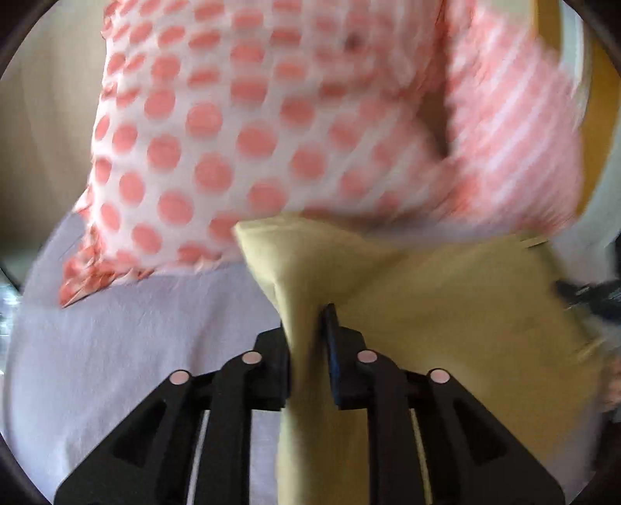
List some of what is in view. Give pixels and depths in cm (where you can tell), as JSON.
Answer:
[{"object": "pants", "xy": [446, 311], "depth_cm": 14.7}, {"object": "lavender bed sheet", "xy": [117, 368]}, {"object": "pink striped pillow", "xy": [512, 127]}]

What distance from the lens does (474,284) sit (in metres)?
0.162

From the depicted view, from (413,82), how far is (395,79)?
36mm

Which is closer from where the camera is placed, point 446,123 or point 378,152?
point 378,152

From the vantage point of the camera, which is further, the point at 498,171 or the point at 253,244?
the point at 498,171

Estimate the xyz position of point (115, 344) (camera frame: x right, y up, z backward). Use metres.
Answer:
(-0.155, -0.072, -0.133)

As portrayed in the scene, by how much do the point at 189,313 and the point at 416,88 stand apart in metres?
0.357

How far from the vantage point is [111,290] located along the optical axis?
0.165m

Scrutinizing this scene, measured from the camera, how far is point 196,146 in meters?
0.150

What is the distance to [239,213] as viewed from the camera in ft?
0.575

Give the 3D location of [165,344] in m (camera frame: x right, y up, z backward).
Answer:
(-0.105, -0.066, -0.143)

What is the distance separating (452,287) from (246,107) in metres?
0.209

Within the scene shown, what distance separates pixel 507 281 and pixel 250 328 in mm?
225

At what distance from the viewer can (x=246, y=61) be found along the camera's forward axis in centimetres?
14.4

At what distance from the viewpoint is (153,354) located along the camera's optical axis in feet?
0.443

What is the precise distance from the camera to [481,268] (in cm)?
17.0

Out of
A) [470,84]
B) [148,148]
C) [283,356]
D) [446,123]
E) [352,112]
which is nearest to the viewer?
[283,356]

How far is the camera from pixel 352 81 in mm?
179
